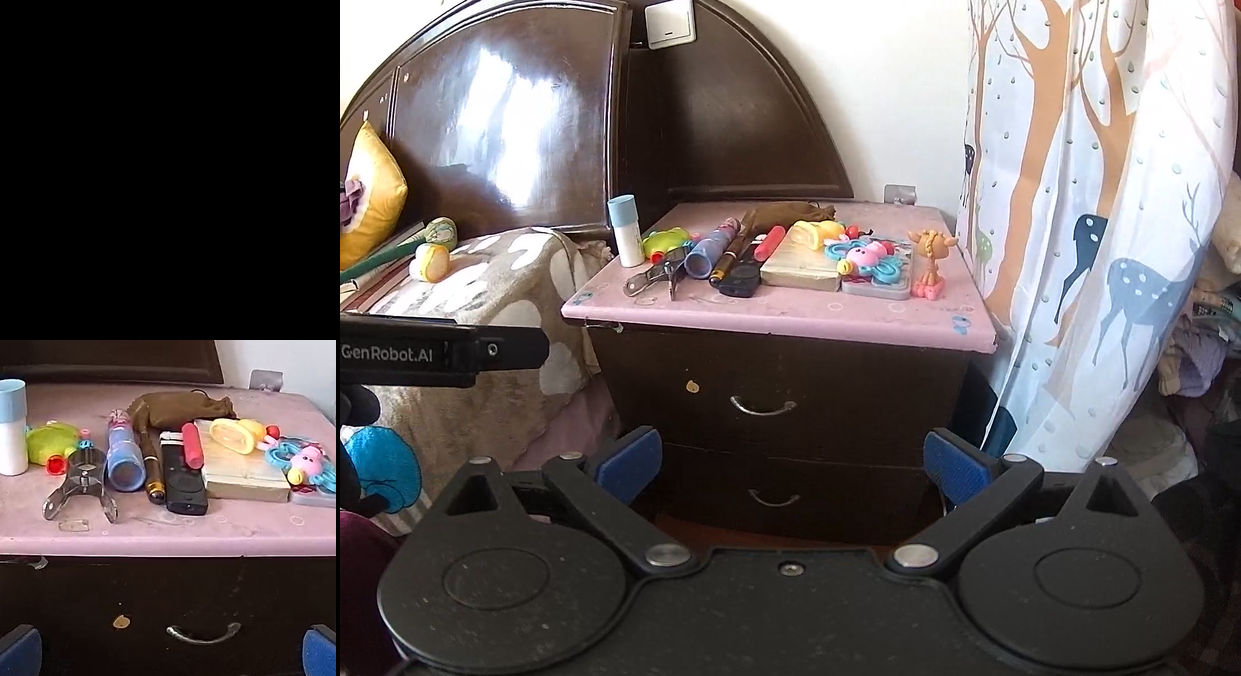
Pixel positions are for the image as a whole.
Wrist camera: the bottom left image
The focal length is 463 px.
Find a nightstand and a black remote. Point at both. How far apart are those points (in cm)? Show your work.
Nightstand: pixel (178, 596), depth: about 43.4 cm
Black remote: pixel (184, 480), depth: about 43.8 cm
Gap in the image plane: about 11.0 cm
Depth gap = 43.8 - 43.4 = 0.4 cm
Total distance = sqrt(gap in the image plane^2 + depth gap^2) = sqrt(11.0^2 + 0.4^2) = 11.0 cm
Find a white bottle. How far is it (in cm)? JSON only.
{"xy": [9, 427], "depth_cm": 41.1}
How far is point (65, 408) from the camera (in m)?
0.586
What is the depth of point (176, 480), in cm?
43.6
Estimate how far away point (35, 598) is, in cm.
41.3
